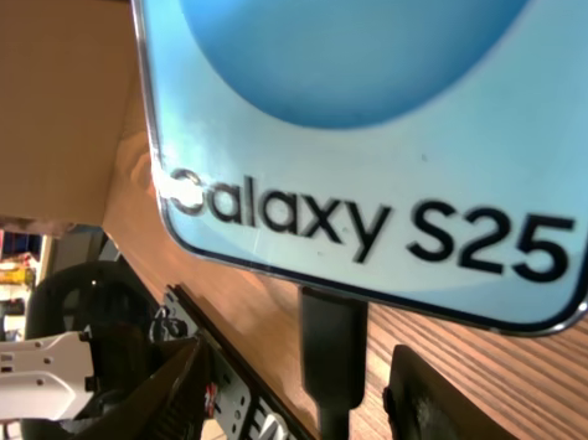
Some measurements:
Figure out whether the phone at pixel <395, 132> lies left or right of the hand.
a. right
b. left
a
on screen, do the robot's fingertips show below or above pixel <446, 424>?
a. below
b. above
b
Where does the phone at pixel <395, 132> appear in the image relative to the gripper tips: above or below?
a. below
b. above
b
